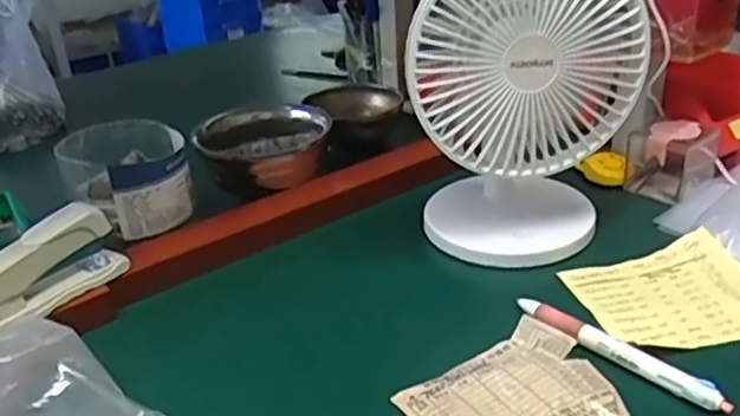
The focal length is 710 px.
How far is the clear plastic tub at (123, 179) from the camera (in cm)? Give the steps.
Opposite edges: (61, 177), (191, 177)
Actual span ≈ 10.7 cm
Span in the image = 191 - 61 = 130 px
Depth = focal length × actual span / span in the image = 710 × 10.7 / 130 = 58.4 cm
